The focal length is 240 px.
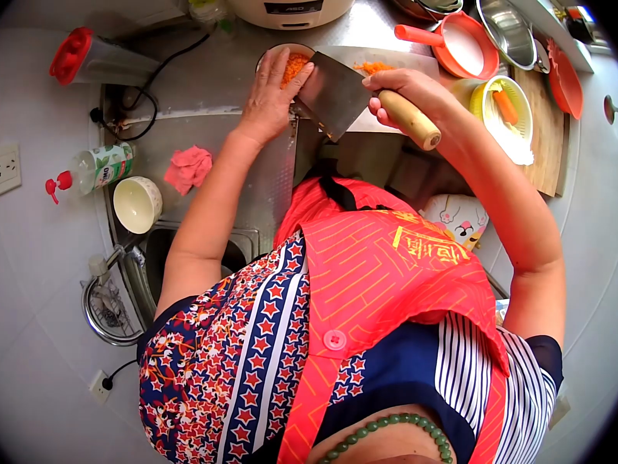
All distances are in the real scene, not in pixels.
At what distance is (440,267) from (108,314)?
0.72 metres

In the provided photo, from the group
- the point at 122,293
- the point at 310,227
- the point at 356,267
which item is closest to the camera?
the point at 356,267

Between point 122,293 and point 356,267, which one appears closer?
point 356,267

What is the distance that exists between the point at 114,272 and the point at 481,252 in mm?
1508

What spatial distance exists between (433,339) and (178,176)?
1.849 ft

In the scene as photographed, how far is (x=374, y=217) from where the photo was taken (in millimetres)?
258

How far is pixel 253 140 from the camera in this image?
329mm

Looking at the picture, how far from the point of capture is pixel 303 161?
4.172 feet

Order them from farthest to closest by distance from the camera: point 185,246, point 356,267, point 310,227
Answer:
point 185,246 > point 310,227 > point 356,267

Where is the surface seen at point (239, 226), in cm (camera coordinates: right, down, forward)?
(-17.3, -1.4, 57.8)

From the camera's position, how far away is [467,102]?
43.2cm

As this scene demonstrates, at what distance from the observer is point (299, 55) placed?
0.37 m

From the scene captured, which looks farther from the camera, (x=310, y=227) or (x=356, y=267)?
(x=310, y=227)

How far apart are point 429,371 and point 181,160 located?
0.56 metres

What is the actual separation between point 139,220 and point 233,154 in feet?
1.18

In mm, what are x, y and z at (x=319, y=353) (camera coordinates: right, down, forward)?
(8, 82, 147)

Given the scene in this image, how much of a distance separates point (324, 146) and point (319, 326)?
46.02 inches

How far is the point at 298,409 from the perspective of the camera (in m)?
0.12

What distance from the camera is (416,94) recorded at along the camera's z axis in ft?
0.63

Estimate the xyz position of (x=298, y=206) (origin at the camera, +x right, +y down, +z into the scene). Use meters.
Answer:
(-0.024, -0.057, 0.525)

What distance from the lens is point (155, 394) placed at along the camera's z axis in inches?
4.86

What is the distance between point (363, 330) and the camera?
167mm
